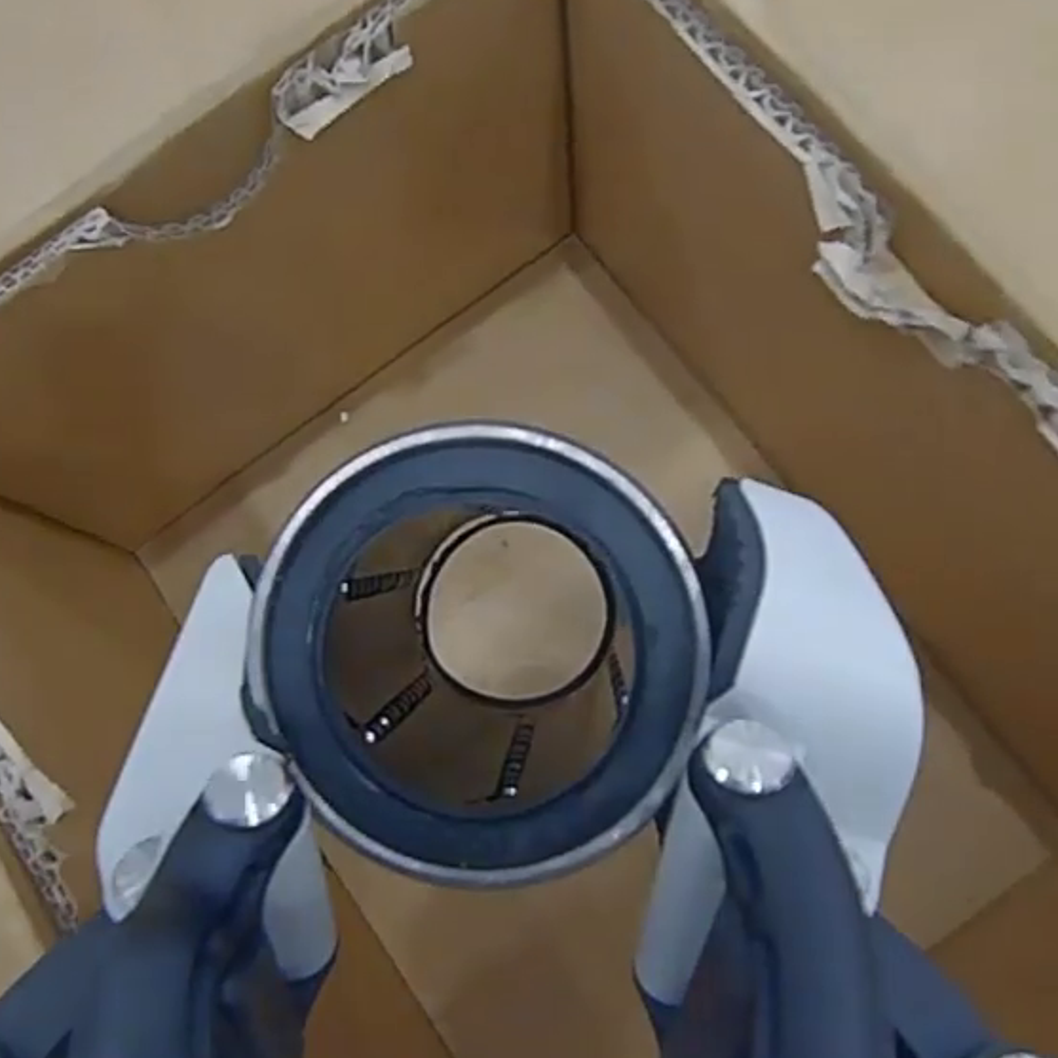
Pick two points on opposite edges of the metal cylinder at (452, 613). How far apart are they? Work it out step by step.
Real size ≈ 4.9 cm
Opposite edges: (342, 467), (624, 840)
Size in the image = √((624 - 342)² + (840 - 467)²) = 468 px
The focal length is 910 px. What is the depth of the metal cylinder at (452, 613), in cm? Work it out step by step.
Distance = focal length · real size / size in the image = 910 · 4.9 / 468 = 9.5 cm
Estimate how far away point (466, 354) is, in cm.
35.3
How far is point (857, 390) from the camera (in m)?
0.244
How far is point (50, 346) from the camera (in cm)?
23.2
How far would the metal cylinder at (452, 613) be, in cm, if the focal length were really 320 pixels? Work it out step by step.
Distance = focal length · real size / size in the image = 320 · 4.9 / 468 = 3.4 cm
